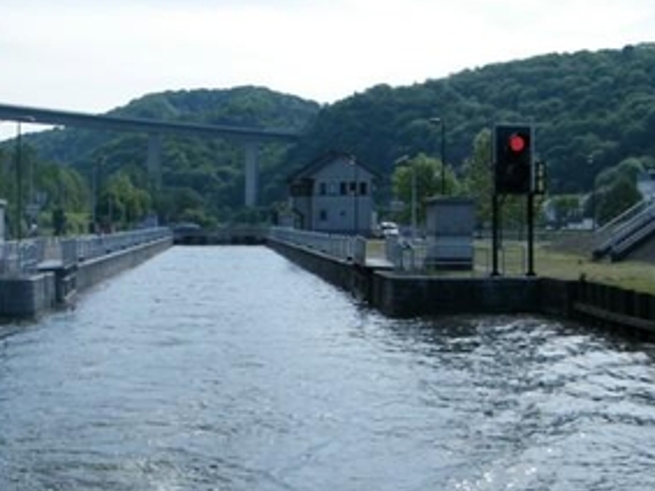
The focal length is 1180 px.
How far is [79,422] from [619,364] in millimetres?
13204

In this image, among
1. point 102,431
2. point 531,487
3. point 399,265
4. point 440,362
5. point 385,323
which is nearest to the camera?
point 531,487

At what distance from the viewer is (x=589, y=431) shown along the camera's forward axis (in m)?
18.4

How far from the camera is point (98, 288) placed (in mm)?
54824

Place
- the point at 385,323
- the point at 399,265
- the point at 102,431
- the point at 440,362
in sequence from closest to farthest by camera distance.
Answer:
the point at 102,431 → the point at 440,362 → the point at 385,323 → the point at 399,265

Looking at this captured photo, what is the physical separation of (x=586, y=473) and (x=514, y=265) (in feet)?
111

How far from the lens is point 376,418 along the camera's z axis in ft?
64.9

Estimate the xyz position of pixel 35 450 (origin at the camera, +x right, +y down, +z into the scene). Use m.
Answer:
(-4.17, 2.93, 16.77)

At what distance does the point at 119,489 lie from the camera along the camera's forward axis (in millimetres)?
14403

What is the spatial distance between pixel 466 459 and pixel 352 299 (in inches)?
1299

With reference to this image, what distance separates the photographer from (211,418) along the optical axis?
19741 millimetres

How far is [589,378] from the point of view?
24.5 meters

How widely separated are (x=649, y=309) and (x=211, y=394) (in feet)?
46.8

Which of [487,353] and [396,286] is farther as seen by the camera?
[396,286]

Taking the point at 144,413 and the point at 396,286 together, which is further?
the point at 396,286

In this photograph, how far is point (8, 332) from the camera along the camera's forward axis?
34.1 metres

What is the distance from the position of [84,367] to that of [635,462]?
1393 centimetres

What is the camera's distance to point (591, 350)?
1168 inches

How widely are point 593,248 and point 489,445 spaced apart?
40.3 m

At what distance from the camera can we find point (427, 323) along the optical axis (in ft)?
122

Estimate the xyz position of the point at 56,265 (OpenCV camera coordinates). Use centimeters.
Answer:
(-1101, 81, 4809)

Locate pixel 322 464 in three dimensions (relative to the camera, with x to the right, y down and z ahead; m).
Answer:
(-0.06, 2.99, 16.10)

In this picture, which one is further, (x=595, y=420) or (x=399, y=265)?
(x=399, y=265)
